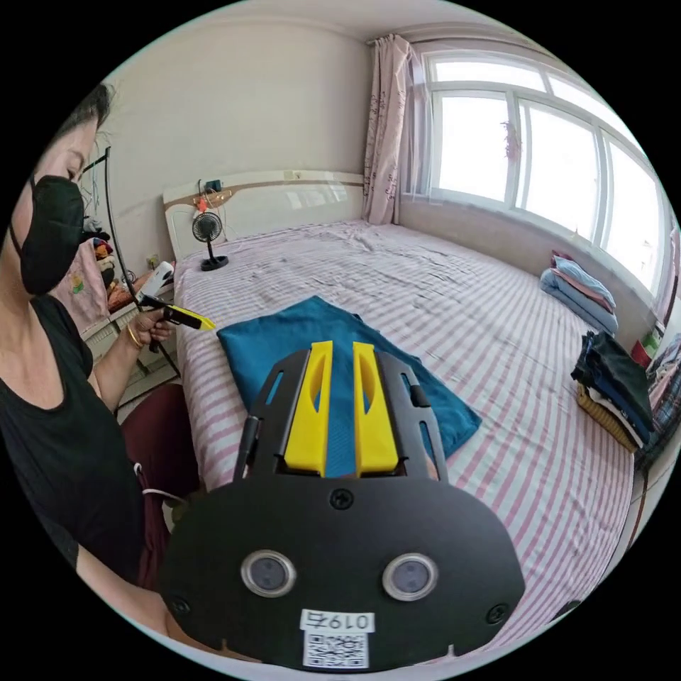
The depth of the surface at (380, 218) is 2.35 metres.
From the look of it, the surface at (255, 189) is 1.54 metres from the camera.
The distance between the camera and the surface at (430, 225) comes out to 2.12 metres.
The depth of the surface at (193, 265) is 1.25 metres.
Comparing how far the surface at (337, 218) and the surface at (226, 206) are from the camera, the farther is the surface at (337, 218).
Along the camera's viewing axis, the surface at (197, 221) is 1.01 metres out.
